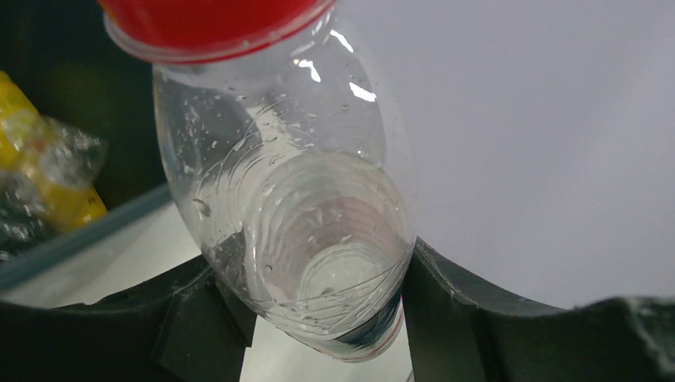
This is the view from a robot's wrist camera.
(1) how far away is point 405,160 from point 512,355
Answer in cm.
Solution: They're about 72.6 centimeters apart.
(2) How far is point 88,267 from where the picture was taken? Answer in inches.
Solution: The depth is 6.9 inches.
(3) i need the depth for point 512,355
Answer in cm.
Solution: Point 512,355 sits about 5.1 centimeters away.
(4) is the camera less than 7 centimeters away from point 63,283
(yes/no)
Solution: No
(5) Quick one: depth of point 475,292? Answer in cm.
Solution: 7.8 centimeters, roughly.
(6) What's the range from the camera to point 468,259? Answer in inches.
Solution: It's roughly 30.9 inches from the lens.
